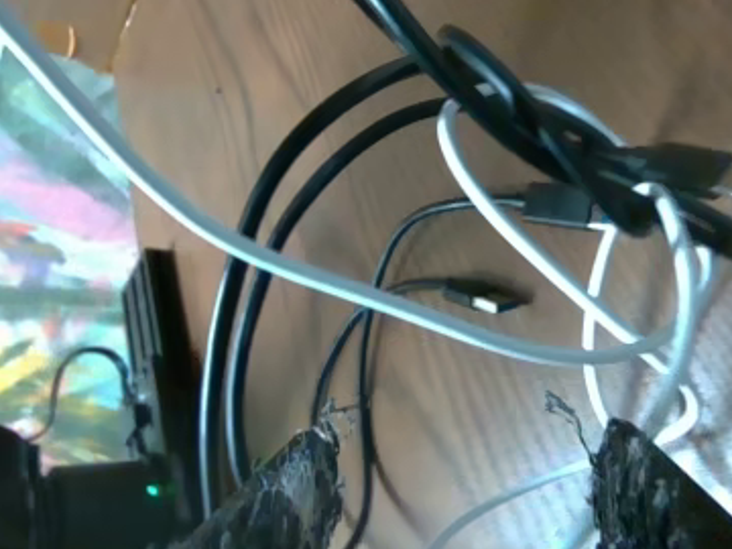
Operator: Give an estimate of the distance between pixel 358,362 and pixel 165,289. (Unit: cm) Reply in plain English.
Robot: The distance is about 25.9 centimetres.
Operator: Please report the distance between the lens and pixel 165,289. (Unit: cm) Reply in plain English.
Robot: 53.4 centimetres.
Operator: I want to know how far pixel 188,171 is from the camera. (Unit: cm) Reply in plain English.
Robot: The camera is 55.3 centimetres from pixel 188,171.
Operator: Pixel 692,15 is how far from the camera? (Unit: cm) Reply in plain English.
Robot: Pixel 692,15 sits about 19.8 centimetres away.
